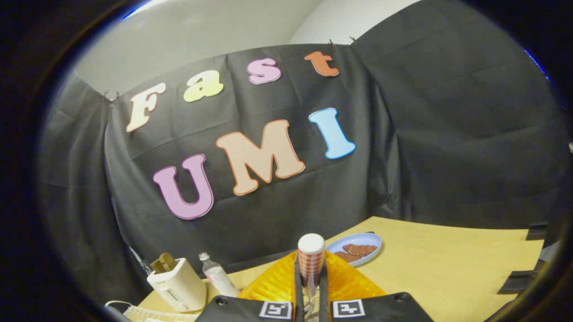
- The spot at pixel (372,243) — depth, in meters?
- That's 0.481 meters.
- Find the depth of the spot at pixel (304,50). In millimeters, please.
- I'd say 1052 millimeters.
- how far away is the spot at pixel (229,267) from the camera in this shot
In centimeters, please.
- Estimated at 75.5 centimeters.
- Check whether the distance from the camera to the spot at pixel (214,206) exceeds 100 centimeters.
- No.
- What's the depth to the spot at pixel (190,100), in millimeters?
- The spot at pixel (190,100) sits about 848 millimeters away.
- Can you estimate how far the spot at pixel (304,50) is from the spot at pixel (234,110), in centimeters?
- Approximately 71.2 centimeters.
